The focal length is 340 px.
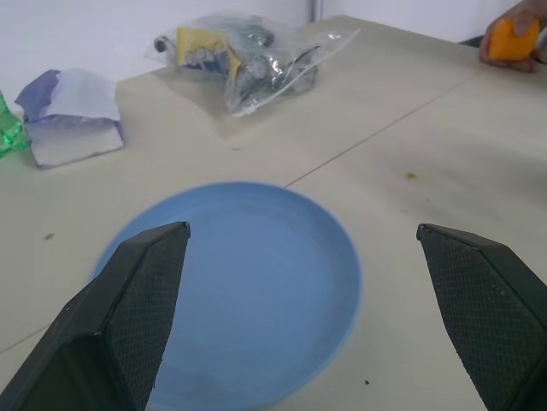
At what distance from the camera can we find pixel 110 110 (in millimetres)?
421

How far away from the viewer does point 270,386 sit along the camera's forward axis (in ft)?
0.664

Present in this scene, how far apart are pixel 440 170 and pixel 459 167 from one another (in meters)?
0.024

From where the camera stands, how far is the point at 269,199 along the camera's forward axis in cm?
32.6

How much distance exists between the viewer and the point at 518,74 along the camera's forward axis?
0.557 meters

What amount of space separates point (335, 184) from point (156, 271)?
0.977 ft

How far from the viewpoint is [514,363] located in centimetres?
6.3

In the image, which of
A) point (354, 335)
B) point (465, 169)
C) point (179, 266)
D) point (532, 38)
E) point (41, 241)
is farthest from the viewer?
point (532, 38)

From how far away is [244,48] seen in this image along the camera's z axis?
0.487 metres

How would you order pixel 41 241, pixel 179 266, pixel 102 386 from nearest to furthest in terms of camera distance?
1. pixel 102 386
2. pixel 179 266
3. pixel 41 241

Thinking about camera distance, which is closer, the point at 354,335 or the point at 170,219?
the point at 354,335

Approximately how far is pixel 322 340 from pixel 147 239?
17.4cm

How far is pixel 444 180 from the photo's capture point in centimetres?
35.7

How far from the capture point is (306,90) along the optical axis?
527 millimetres

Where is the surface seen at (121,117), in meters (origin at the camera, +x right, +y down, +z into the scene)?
(-0.224, -0.131, 0.493)

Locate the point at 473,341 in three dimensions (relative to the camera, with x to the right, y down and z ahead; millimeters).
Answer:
(45, 30, 75)

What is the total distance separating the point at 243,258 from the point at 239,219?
0.150 ft

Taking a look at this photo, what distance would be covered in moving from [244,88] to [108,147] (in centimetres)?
20.3

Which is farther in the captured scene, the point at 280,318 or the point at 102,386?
the point at 280,318

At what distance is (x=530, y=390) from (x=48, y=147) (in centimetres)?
48.7

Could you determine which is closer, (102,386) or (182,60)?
(102,386)

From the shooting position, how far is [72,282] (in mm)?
271

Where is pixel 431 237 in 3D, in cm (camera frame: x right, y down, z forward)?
(4.4, 0.9, 9.4)
